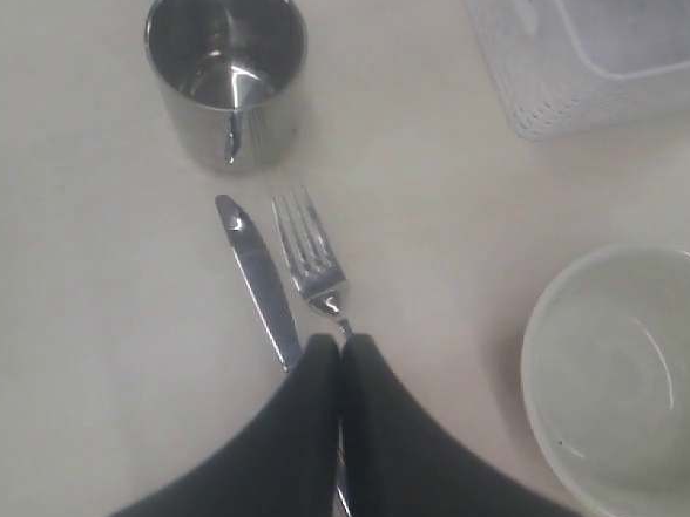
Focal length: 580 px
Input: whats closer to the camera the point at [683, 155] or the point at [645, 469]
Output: the point at [645, 469]
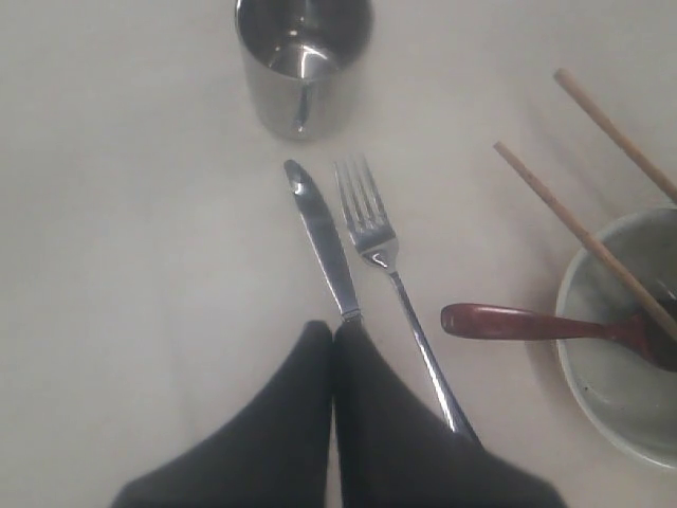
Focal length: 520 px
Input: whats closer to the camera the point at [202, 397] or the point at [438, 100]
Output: the point at [202, 397]
